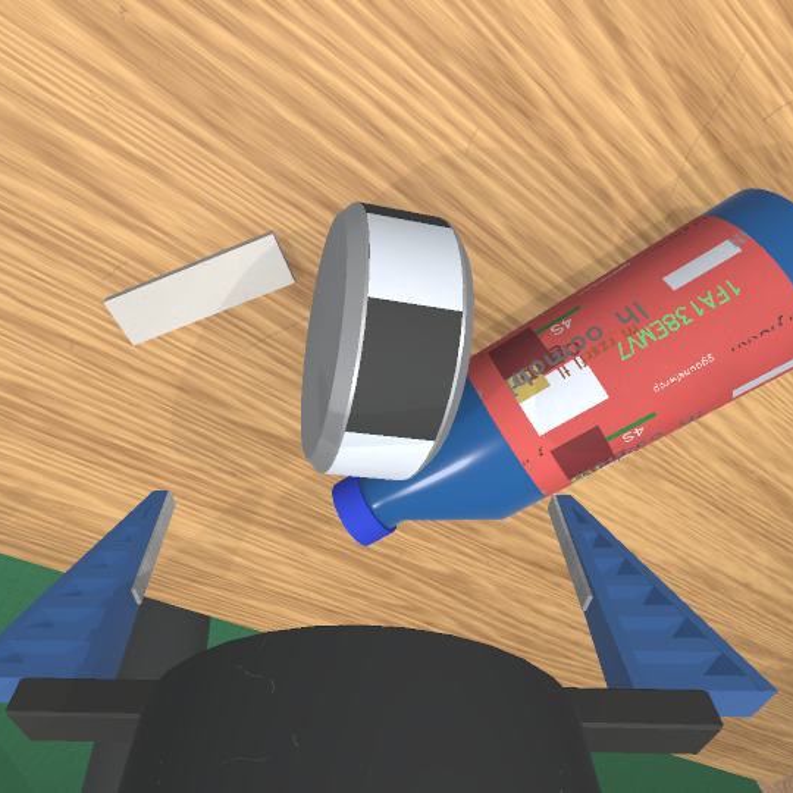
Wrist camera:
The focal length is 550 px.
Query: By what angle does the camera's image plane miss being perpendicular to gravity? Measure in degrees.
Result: 36
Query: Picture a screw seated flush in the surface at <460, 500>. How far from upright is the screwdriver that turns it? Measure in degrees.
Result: 27
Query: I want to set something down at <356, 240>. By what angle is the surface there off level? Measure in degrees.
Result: 76
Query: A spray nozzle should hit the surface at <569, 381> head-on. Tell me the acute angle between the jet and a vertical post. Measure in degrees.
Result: 49
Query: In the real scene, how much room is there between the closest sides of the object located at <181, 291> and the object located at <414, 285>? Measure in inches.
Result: 0.3
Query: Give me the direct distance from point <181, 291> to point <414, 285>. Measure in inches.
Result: 4.0
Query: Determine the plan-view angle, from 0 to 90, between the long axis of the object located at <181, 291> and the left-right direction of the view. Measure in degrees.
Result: 17
